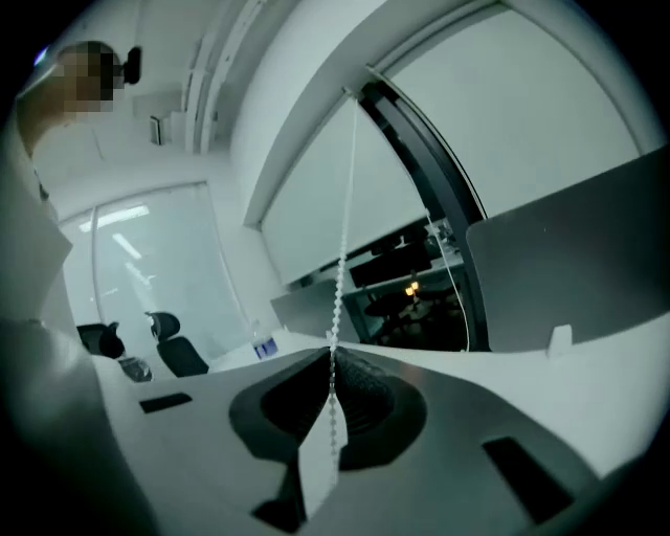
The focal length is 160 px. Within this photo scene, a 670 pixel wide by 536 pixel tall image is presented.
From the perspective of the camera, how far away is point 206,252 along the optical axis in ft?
3.705

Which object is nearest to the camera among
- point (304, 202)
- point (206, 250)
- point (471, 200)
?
point (471, 200)

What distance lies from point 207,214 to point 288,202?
879 millimetres

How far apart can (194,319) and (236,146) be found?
5.352ft

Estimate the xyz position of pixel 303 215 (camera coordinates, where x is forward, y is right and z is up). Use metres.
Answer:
(0.908, -0.184, 0.332)

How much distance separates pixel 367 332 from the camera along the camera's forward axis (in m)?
1.928

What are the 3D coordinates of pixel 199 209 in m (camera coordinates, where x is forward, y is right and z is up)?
(1.141, -1.235, 0.558)

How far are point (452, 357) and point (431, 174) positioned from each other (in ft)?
1.859

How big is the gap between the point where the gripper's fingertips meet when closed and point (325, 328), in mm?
541

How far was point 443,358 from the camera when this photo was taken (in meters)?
0.279

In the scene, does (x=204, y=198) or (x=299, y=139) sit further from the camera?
(x=204, y=198)

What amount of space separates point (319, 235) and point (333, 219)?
0.461 ft

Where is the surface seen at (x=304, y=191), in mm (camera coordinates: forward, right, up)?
(840, -170, 455)

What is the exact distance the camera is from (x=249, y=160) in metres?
0.939

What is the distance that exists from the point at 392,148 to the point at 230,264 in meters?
1.388

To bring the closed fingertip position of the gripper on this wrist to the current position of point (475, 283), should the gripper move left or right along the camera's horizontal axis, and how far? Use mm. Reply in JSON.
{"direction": "right", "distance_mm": 508}

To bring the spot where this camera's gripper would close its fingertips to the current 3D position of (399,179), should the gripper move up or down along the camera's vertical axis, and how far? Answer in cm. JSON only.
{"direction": "up", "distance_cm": 36.5}

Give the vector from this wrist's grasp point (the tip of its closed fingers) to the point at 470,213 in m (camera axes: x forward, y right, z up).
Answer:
(0.301, 0.459, 0.243)

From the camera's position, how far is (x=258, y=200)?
108.3 centimetres

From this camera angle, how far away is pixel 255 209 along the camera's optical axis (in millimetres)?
1191

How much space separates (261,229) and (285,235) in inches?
19.29

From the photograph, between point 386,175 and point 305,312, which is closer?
point 386,175

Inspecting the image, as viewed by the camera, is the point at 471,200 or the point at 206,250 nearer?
the point at 471,200

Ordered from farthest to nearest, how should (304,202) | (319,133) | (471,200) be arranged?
(304,202) → (319,133) → (471,200)

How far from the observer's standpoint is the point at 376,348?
45.2 cm

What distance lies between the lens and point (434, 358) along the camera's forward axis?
29.4cm

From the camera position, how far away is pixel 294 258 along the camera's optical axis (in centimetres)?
111.6
